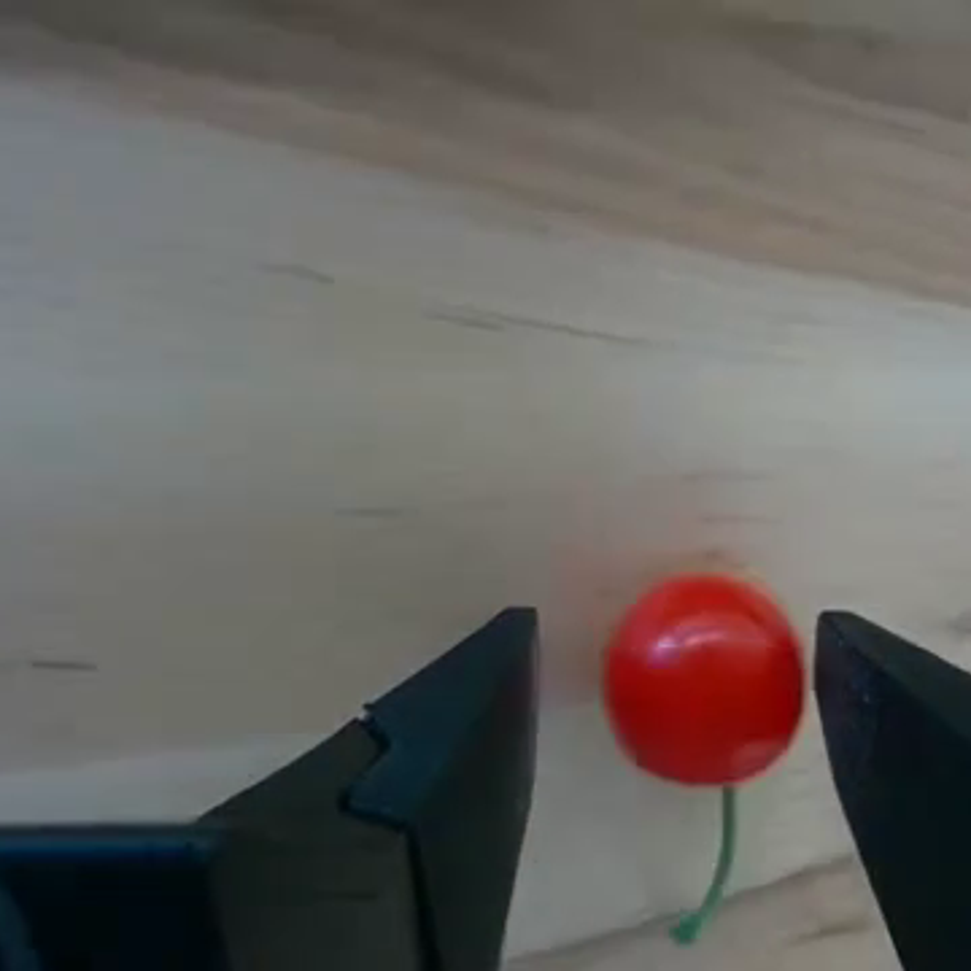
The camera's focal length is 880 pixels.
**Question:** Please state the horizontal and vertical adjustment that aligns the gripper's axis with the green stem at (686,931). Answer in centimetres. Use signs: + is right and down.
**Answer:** [0.3, 5.6]

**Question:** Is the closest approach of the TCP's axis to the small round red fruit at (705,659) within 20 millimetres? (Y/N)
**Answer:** Y.

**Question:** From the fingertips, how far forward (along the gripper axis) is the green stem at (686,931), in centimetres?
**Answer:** 0.8

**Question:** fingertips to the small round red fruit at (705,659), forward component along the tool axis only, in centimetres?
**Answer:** 0.7

